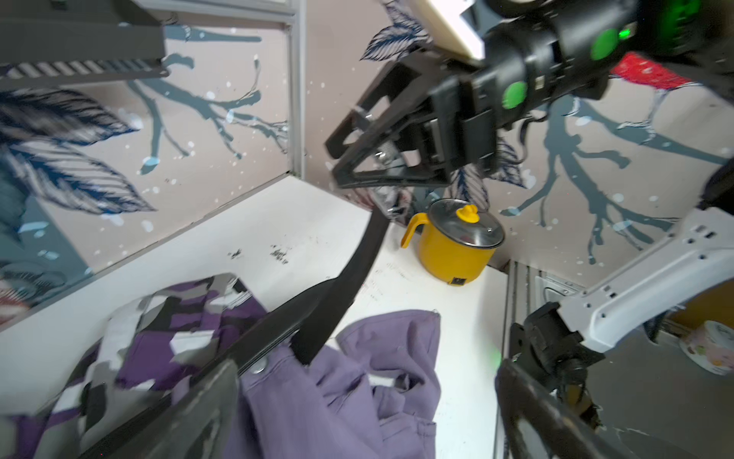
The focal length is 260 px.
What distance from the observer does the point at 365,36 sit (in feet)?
1.974

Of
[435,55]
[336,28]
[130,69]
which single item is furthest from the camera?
[336,28]

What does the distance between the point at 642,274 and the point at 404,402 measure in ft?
1.099

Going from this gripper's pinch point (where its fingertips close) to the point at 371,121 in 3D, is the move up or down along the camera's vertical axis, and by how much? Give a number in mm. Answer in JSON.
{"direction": "up", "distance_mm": 119}

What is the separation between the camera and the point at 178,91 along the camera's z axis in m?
0.531

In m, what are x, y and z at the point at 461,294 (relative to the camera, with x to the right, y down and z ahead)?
(0.218, 0.148, 0.582)

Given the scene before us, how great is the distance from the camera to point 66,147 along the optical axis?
41.8 cm

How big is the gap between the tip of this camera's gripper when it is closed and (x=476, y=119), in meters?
0.133

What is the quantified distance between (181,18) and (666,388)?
1110 millimetres

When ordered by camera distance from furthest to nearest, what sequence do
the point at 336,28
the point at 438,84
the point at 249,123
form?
the point at 249,123, the point at 336,28, the point at 438,84

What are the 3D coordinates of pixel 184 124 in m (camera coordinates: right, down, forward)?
(-0.396, -0.204, 0.564)

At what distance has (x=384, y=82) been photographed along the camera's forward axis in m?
0.188

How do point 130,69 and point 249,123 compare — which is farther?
point 249,123

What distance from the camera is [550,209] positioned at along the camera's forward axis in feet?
1.949

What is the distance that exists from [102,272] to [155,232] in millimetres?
114

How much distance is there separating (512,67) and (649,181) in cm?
55.6

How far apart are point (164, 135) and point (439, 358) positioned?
683 mm

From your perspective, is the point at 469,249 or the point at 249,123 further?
the point at 249,123

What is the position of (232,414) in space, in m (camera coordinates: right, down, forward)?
(-0.047, 0.063, 0.091)

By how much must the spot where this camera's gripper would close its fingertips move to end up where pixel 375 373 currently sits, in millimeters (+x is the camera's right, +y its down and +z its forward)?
(16, 172, 315)

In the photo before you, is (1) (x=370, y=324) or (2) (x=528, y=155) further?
(2) (x=528, y=155)

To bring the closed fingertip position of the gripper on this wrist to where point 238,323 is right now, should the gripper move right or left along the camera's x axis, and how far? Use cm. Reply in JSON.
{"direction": "left", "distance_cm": 19.5}

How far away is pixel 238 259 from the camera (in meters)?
0.562

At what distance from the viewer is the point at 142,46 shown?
1.075ft

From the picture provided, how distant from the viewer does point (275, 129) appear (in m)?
0.793

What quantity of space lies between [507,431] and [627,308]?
0.361 metres

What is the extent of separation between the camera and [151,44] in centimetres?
33.6
